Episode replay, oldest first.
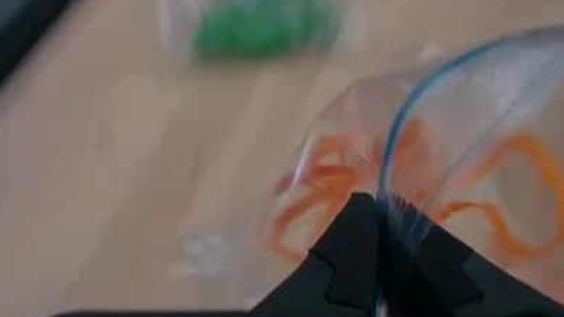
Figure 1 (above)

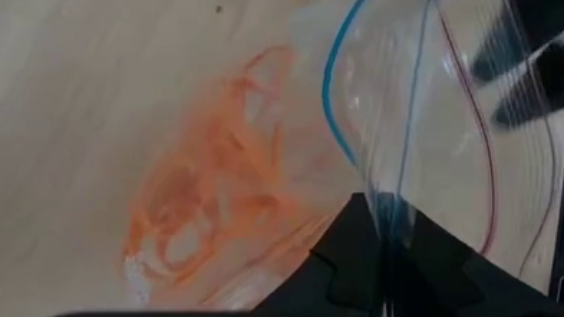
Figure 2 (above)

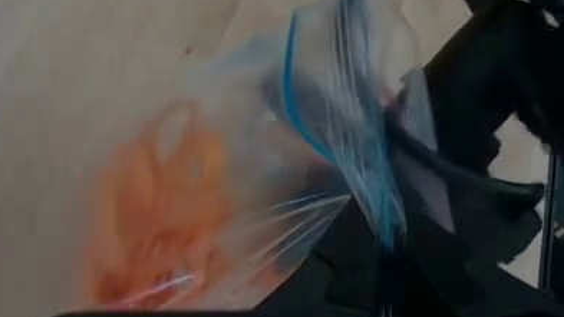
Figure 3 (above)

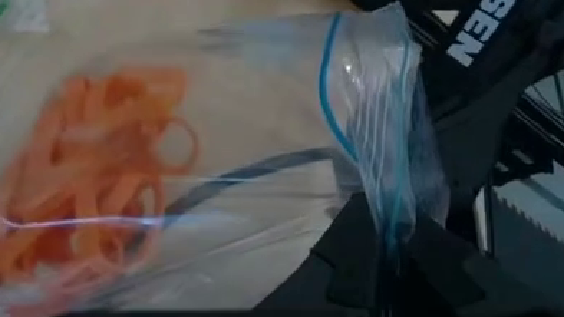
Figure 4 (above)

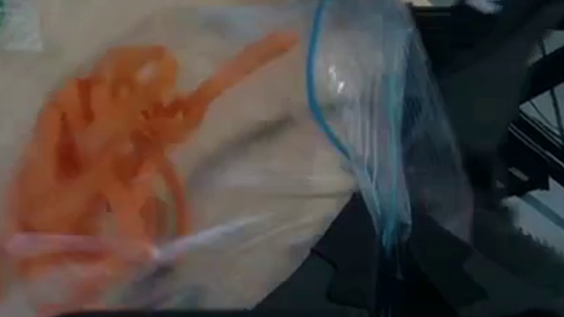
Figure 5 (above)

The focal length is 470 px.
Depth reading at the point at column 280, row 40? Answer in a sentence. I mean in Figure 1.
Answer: I'd estimate 0.373 metres.
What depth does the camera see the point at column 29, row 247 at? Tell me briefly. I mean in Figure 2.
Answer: Looks like 0.230 metres.
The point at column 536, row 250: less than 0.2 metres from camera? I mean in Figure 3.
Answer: no
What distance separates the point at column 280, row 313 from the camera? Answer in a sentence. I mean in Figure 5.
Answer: The depth is 0.037 metres.
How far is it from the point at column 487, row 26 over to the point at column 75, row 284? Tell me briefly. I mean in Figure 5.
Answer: Close to 0.267 metres.
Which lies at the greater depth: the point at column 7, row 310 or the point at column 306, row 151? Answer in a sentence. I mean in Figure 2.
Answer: The more distant is the point at column 306, row 151.
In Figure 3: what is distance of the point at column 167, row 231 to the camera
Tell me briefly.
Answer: About 0.270 metres from the camera.
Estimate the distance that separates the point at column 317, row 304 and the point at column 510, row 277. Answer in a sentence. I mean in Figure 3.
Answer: That's roughly 0.028 metres.
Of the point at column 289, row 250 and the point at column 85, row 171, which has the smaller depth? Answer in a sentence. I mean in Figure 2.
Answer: The point at column 85, row 171 is the nearer one.
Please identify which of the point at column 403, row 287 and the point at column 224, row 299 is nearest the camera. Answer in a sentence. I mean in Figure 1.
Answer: The closer one is the point at column 403, row 287.
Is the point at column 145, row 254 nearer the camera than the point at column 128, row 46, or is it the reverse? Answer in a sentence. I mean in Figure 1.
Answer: The point at column 145, row 254 is closest.
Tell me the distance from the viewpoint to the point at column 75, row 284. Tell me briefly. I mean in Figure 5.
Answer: Approximately 0.285 metres.
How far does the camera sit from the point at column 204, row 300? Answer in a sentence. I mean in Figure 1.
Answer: It's 0.302 metres away.
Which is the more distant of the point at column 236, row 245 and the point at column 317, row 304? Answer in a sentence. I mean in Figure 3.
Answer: The farther one is the point at column 236, row 245.
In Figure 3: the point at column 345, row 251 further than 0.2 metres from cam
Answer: no
